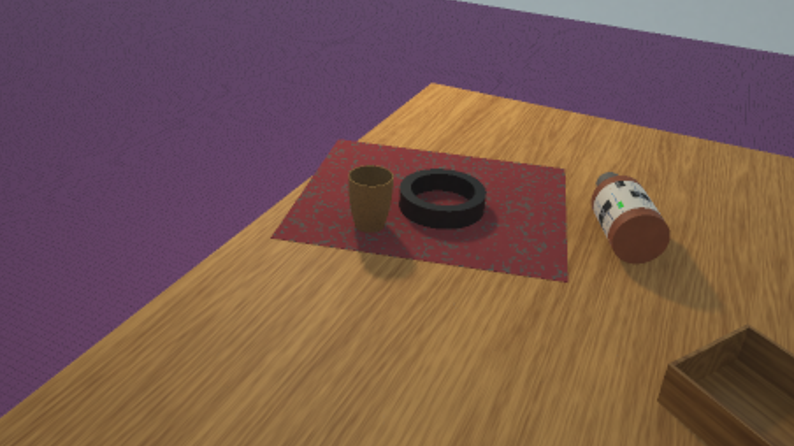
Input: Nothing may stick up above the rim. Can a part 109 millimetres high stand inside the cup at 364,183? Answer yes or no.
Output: no
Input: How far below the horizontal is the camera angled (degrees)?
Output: 32°
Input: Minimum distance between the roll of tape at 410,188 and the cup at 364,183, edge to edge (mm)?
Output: 23 millimetres
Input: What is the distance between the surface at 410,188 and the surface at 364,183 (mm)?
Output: 60 millimetres
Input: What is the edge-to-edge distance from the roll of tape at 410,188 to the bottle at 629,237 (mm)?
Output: 121 millimetres
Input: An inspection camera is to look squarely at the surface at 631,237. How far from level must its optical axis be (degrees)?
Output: 0°
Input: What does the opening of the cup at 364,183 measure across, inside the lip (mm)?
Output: 46 millimetres
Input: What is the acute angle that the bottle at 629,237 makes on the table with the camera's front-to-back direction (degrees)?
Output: 2°
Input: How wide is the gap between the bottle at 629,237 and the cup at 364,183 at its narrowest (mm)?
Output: 231 millimetres
